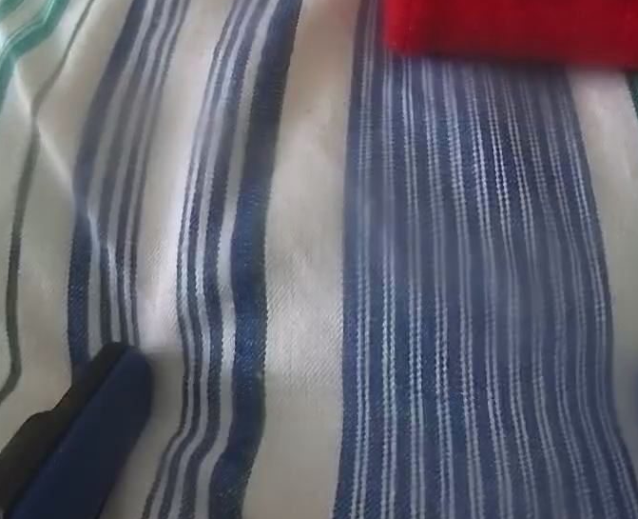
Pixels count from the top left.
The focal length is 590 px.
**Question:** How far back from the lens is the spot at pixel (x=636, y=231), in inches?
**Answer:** 3.8 inches

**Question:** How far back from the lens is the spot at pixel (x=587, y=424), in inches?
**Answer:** 3.1 inches

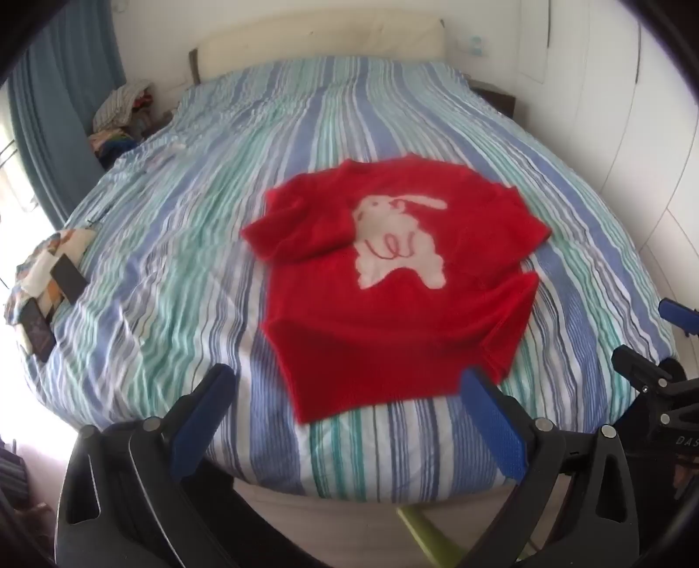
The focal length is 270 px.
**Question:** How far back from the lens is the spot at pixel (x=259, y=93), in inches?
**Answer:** 43.2 inches

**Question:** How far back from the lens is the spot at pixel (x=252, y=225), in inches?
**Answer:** 14.1 inches

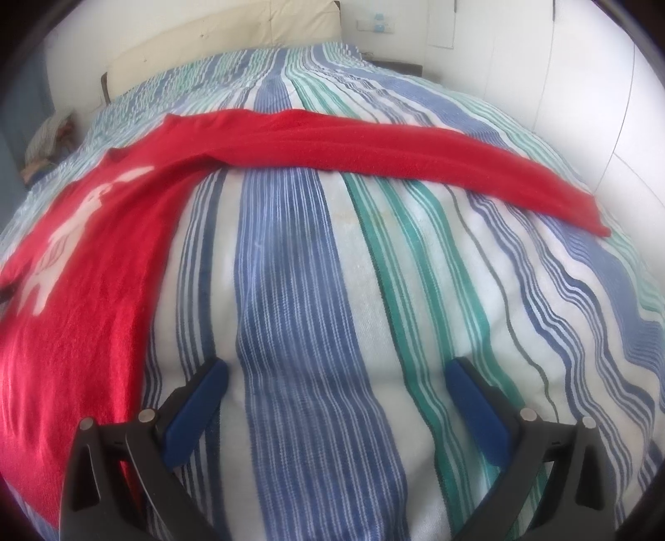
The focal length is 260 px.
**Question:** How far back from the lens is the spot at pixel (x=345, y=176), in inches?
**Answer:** 5.8 inches

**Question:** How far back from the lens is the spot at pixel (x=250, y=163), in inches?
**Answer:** 6.4 inches

